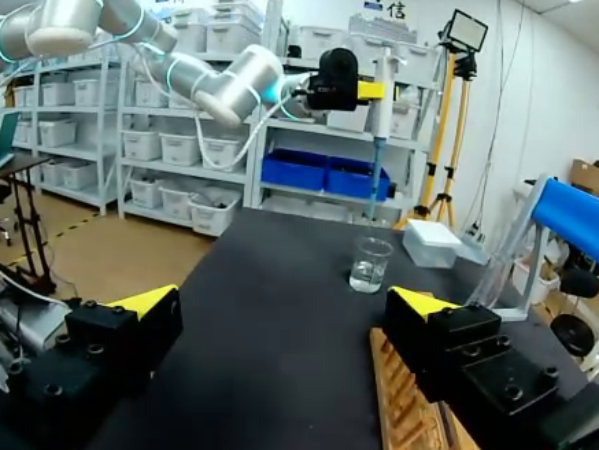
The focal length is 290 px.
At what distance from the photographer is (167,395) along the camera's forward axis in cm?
25.0

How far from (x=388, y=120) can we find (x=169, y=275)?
1655 mm

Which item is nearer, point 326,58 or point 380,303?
point 326,58

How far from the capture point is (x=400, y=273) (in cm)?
57.4

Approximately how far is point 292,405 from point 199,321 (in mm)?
176

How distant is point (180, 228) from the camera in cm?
222.2

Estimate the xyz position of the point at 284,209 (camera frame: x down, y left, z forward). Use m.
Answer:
(-0.118, 0.113, 2.162)

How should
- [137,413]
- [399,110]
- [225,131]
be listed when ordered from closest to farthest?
[137,413] → [399,110] → [225,131]

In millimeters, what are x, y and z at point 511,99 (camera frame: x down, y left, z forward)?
(-1091, -2039, 1991)

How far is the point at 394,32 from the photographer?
1.909 meters

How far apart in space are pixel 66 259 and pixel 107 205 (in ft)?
3.317

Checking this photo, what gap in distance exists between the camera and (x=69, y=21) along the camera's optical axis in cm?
25.2

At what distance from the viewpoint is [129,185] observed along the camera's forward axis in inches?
89.56

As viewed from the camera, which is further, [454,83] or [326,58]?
[454,83]

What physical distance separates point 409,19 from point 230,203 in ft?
6.958

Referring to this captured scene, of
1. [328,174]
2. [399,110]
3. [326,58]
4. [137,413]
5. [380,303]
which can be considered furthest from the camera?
[328,174]

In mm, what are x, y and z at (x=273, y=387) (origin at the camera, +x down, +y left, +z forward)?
(189, 27, 295)

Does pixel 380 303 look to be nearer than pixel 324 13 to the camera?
Yes

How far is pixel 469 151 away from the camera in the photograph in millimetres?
2208

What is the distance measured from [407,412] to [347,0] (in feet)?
8.581

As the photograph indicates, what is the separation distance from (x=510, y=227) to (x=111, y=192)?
3.822 meters

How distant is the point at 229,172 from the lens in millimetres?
1975

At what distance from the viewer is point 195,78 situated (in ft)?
1.713
